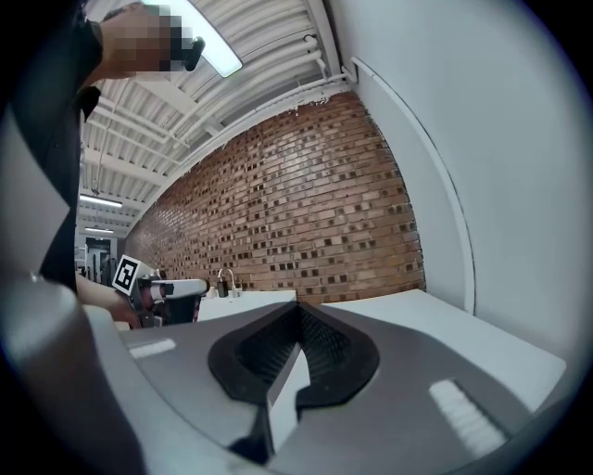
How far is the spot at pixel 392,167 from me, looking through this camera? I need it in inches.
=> It's about 31.4 inches away.
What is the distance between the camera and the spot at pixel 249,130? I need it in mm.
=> I'd say 1319 millimetres.
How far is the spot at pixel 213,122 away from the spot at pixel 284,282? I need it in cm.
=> About 214.4 centimetres.
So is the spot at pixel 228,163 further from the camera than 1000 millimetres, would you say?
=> Yes.
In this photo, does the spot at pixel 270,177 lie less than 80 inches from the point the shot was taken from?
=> Yes.
